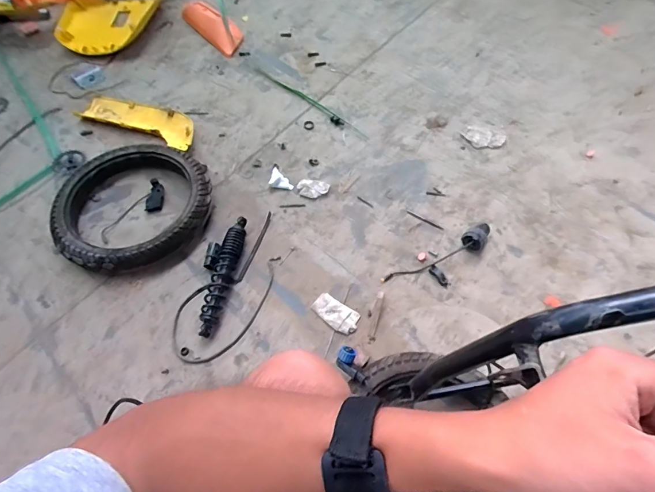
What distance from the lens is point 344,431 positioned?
0.745 ft

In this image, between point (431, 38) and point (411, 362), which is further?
point (431, 38)

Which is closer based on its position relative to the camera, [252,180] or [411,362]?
[411,362]

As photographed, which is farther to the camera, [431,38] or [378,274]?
[431,38]

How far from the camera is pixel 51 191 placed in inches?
35.59

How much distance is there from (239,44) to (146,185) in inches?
24.56

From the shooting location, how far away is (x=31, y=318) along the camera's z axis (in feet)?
2.684

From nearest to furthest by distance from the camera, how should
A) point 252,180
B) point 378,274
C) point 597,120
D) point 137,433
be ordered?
point 137,433, point 378,274, point 252,180, point 597,120

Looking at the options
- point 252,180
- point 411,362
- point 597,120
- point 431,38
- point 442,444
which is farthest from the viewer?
point 431,38

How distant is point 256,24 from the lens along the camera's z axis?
4.429 feet

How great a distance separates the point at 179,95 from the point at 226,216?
1.576 feet

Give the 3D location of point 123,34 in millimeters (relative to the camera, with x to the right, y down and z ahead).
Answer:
(-671, -695, 1335)

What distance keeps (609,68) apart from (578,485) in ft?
4.892

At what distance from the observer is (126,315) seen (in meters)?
0.828

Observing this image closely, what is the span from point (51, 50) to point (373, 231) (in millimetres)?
1042

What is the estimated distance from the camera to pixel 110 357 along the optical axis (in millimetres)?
790

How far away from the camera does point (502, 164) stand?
1073 mm

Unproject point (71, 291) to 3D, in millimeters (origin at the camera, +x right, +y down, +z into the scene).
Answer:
(-538, 96, 851)

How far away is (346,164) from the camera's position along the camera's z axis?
3.519ft

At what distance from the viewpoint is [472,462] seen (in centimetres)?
20.0

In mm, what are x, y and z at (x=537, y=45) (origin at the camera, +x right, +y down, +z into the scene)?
(685, -652, 1332)

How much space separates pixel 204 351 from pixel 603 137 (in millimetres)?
1164

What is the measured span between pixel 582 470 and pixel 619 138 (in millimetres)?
1224
